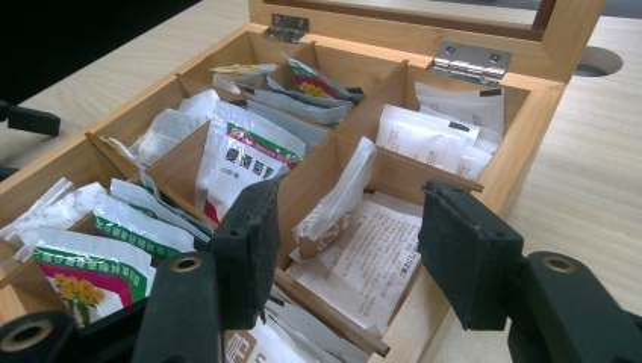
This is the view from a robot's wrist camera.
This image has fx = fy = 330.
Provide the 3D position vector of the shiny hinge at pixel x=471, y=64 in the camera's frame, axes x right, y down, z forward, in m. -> (0.082, -0.063, 0.177)
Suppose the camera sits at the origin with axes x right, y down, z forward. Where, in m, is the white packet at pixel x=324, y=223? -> (0.002, 0.016, 0.123)
